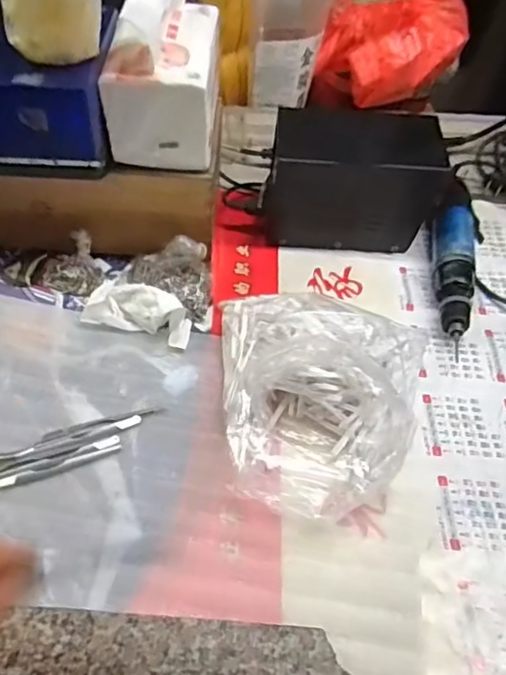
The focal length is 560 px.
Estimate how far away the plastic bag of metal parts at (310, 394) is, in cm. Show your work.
Opposite edges: (323, 296), (323, 521)
Actual size ≈ 18.0 cm
Size in the image = 521 - 296 = 225 px
Distance from the camera = focal length * actual size / size in the image = 560 * 18.0 / 225 = 44.8 cm
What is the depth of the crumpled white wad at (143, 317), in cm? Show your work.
Opposite edges: (87, 298), (191, 328)
Actual size ≈ 10.0 cm
Size in the image = sqrt((191 - 87)^2 + (328 - 298)^2) = 108 px
Distance from the camera = focal length * actual size / size in the image = 560 * 10.0 / 108 = 51.9 cm
